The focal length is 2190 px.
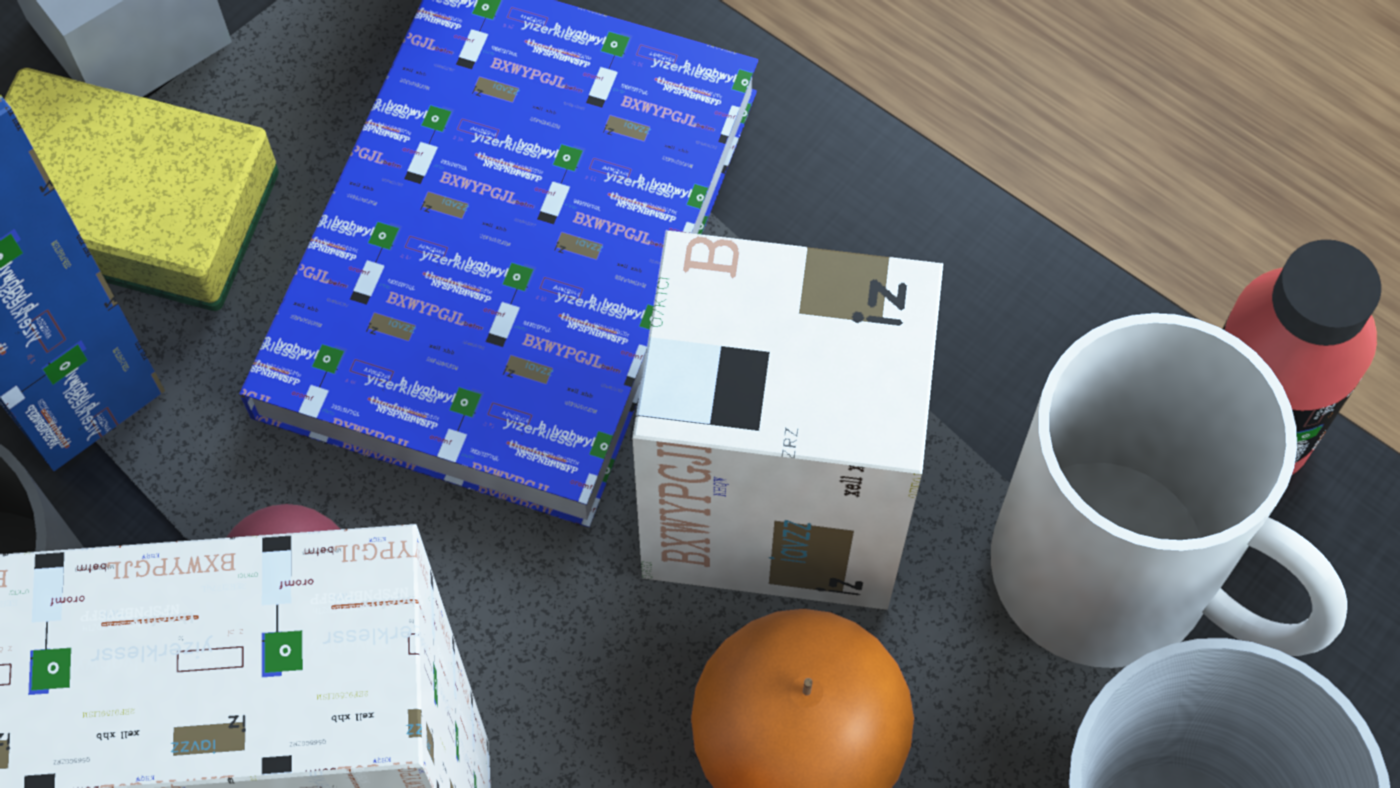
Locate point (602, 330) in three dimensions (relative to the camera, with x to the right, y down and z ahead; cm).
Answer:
(-3.4, -2.2, 75.2)

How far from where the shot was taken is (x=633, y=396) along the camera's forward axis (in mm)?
763

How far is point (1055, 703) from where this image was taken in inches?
28.40

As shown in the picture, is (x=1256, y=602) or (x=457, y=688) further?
(x=1256, y=602)

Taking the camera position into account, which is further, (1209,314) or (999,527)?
(1209,314)

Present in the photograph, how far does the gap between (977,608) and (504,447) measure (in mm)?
168

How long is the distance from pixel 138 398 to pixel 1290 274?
15.23 inches

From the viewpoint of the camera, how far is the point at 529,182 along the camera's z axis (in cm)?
77.6

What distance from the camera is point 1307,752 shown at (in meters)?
0.658

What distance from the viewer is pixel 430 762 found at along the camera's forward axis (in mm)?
524

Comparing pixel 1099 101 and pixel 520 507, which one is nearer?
pixel 520 507

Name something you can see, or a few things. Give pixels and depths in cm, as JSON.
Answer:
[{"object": "box", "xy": [783, 417], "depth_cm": 62.9}, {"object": "mug", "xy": [1157, 470], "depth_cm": 74.3}]

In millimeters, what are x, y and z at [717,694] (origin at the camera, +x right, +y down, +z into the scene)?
(5, 92, 668)

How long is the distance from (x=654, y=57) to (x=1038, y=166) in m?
0.785

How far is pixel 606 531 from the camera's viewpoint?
0.746 metres

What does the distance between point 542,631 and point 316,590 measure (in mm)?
215

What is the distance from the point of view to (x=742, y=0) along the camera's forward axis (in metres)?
1.594

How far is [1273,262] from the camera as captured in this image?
1.508 meters
